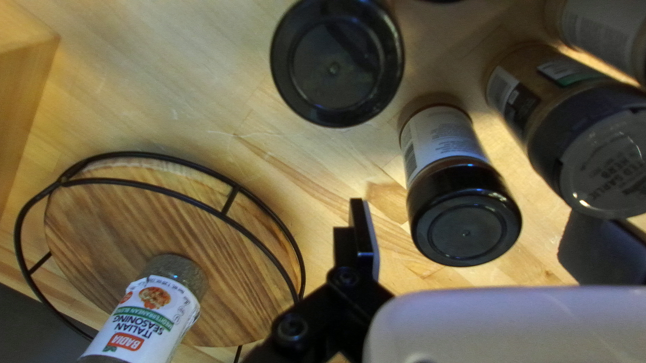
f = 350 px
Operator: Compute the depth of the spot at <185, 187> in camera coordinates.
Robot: 259 mm.
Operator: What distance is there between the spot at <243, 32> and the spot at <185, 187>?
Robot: 116 mm.
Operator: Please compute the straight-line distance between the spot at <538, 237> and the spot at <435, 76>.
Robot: 159 mm.
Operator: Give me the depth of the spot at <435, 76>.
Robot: 218 mm.
